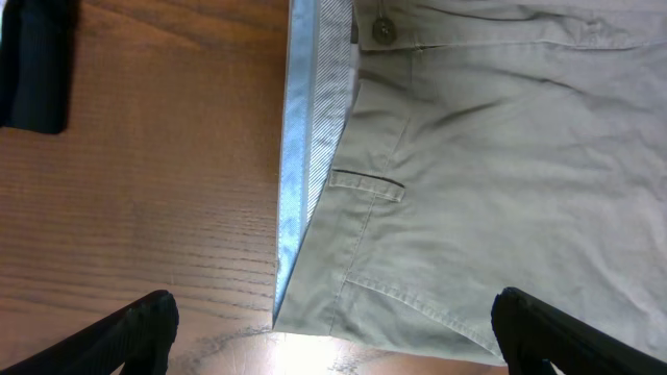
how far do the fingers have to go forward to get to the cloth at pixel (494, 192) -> Close to 12.9 centimetres.
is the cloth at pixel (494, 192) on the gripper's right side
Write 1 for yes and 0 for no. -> 1
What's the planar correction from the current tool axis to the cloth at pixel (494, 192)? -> Move the gripper 10.5 centimetres right and 2.9 centimetres down.
